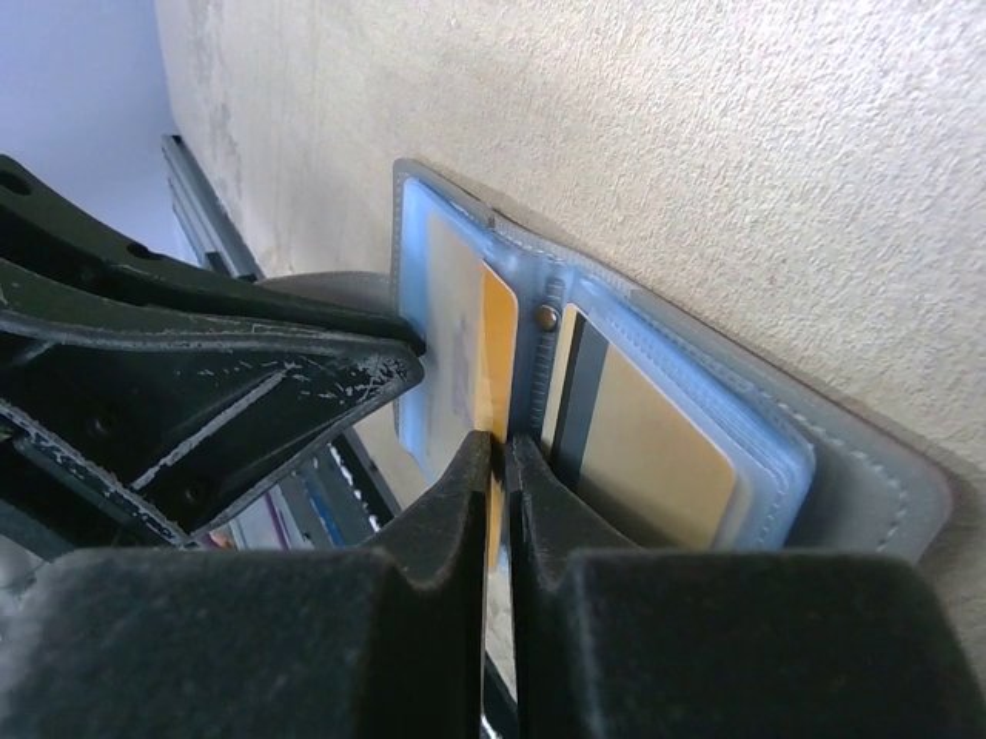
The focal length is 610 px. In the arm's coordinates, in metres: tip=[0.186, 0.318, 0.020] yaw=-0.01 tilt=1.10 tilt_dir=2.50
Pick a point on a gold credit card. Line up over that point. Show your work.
Gold credit card: at (618, 442)
Where the gripper would land: (532, 432)
Gap right in the picture ≈ 0.039 m
Gap up in the picture ≈ 0.014 m
Picture right, in the arm's axes = (cos(yaw), sin(yaw)) = (cos(-0.01), sin(-0.01)) = (1.000, -0.010)
Picture up, in the arm's axes = (-sin(yaw), cos(yaw)) = (0.010, 1.000)
Move = gap right * picture right + gap up * picture up = 0.039 * (1.000, -0.010) + 0.014 * (0.010, 1.000) = (0.039, 0.014) m
Goal = tip + move = (0.186, 0.318) + (0.039, 0.014) = (0.225, 0.332) m
Distance to move = sqrt(0.039^2 + 0.014^2) = 0.041 m
Lined up before moving (within 0.02 m)? 0.041 >= 0.02, so no
